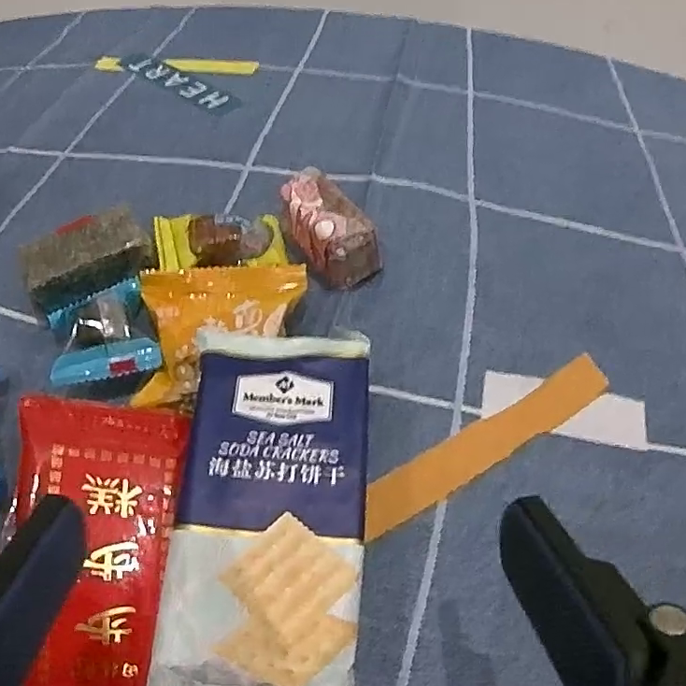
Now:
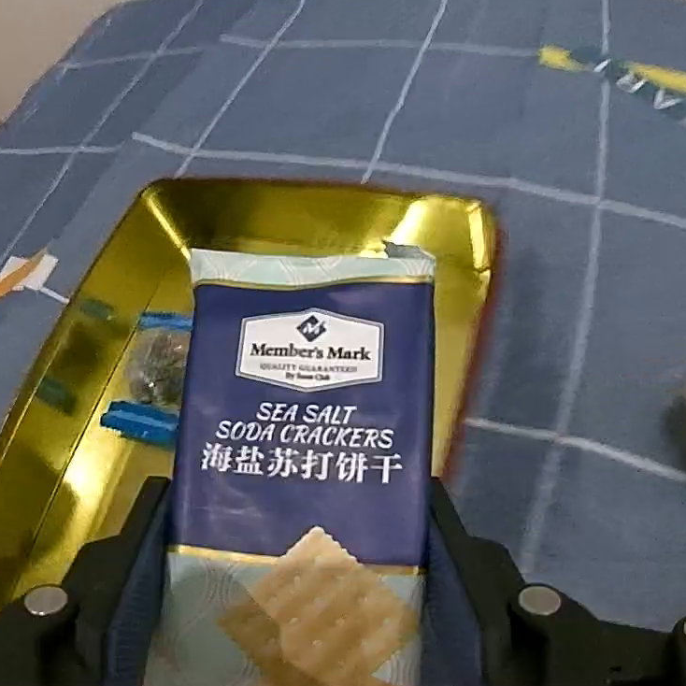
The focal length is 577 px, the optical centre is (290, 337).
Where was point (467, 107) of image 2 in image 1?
[21, 105]
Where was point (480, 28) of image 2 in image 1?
[72, 51]
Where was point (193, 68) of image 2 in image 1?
out of view
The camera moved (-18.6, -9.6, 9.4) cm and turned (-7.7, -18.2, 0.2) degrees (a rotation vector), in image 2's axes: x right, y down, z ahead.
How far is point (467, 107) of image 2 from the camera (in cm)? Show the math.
Same point in image 1: (21, 105)
Lens distortion: too large to triangulate
Depth: about 30.7 cm
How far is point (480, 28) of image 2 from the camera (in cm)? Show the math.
Same point in image 1: (72, 51)
Lens distortion: too large to triangulate
Depth: about 34.3 cm
